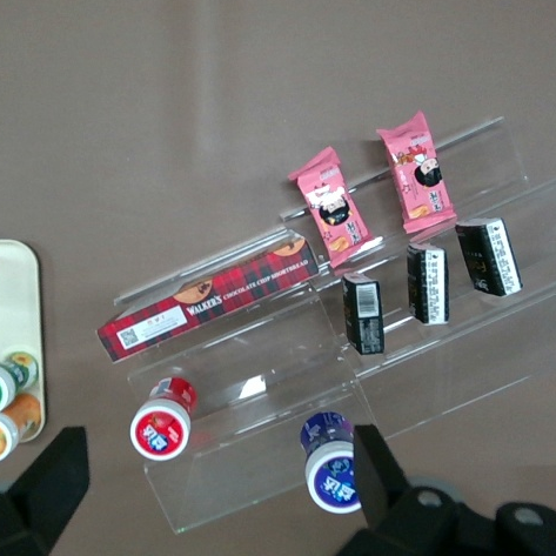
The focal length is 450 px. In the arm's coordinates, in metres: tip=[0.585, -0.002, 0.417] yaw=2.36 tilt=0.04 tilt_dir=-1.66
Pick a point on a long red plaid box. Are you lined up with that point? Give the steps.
Long red plaid box: at (275, 270)
Spot straight below the gripper: (252, 295)
Gap right in the picture ≈ 0.025 m
Gap up in the picture ≈ 0.025 m
Picture right, in the arm's axes = (cos(yaw), sin(yaw)) = (cos(2.36), sin(2.36)) = (-0.710, 0.704)
Picture up, in the arm's axes = (-sin(yaw), cos(yaw)) = (-0.704, -0.710)
Move = gap right × picture right + gap up × picture up = 0.025 × (-0.710, 0.704) + 0.025 × (-0.704, -0.710) = (-0.035, 0.000) m
Target = tip + move = (0.585, -0.002) + (-0.035, 0.000) = (0.550, -0.002) m
Length of the move = √((-0.035)² + 0.000²) = 0.035 m
Lined up (within 0.02 m)? 0.035 ≥ 0.02, so no
